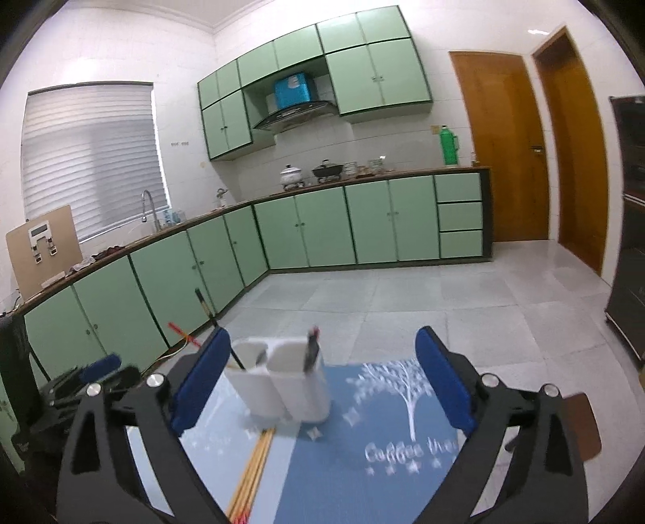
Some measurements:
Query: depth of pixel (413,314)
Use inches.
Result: Estimated at 54.4in.
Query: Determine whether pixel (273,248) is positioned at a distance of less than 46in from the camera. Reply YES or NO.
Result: NO
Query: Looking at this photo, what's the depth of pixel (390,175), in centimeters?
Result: Its depth is about 177.9cm.
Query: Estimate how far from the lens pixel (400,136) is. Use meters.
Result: 2.085m.
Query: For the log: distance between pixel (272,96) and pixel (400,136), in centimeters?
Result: roughly 148.9cm
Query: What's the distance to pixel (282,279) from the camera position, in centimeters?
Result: Its depth is about 232.4cm.
